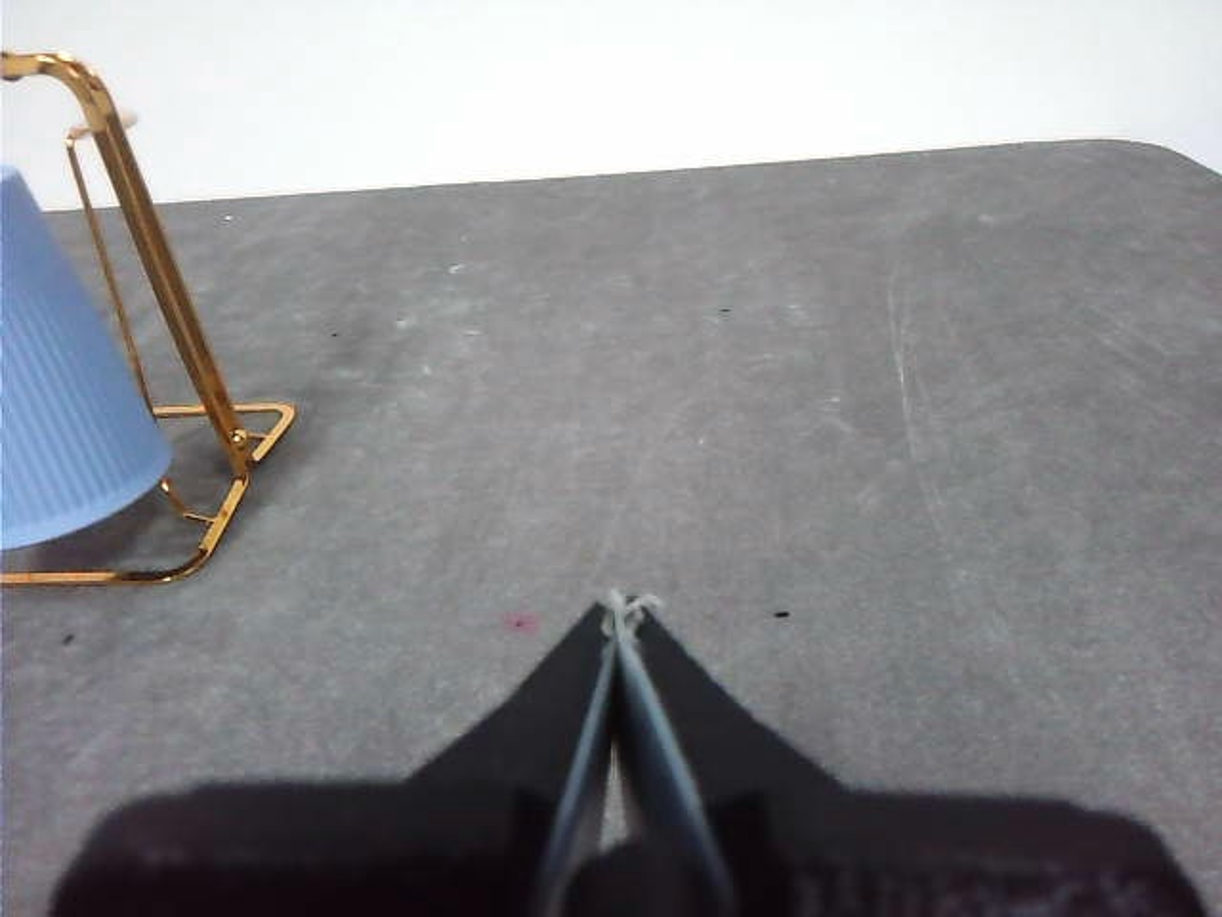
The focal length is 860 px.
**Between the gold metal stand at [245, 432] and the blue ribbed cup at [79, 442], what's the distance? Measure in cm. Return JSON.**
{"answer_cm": 9.4}

